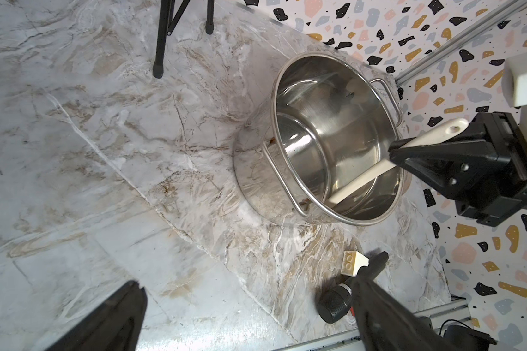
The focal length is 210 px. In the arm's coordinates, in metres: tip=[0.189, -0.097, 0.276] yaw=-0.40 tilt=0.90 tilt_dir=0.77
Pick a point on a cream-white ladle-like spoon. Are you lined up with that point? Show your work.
Cream-white ladle-like spoon: pixel (455, 125)
Where the gripper would land if lowered straight down: (171, 261)
Gap right in the picture ≈ 0.212 m
Gap up in the picture ≈ 0.122 m
Picture right, in the arm's axes = (cos(yaw), sin(yaw)) = (cos(-0.40), sin(-0.40)) = (0.921, -0.389)
Picture up, in the arm's axes = (-sin(yaw), cos(yaw)) = (0.389, 0.921)
Move = gap right × picture right + gap up × picture up = 0.212 × (0.921, -0.389) + 0.122 × (0.389, 0.921) = (0.243, 0.030) m
New position = tip + move = (0.189, -0.097) + (0.243, 0.030) = (0.432, -0.067) m
Distance to move = √(0.243² + 0.030²) = 0.245 m
Lined up (within 0.02 m)? 0.245 ≥ 0.02, so no
